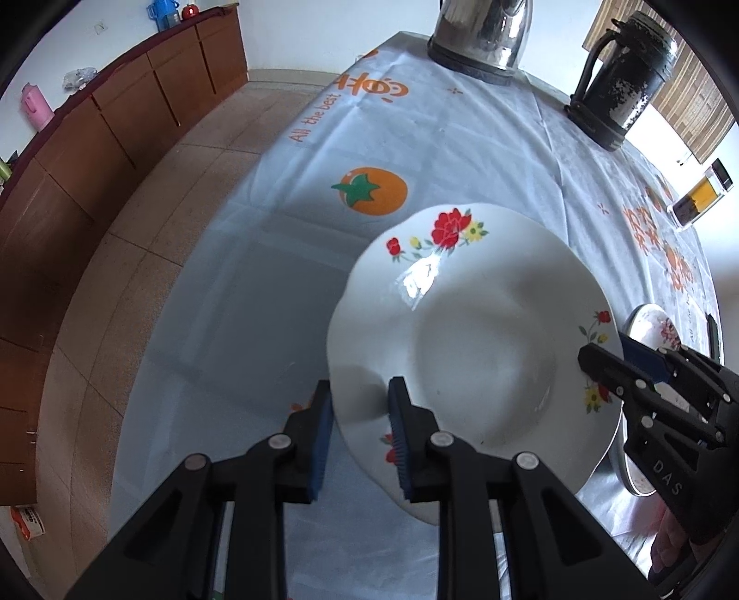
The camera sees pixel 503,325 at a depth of 15.5 centimeters.
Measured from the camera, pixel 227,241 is 18.4 centimeters away.
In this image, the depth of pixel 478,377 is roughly 14.5 centimeters.
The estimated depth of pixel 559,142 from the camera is 27.1 centimeters.
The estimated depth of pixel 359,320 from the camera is 13.1 centimeters.
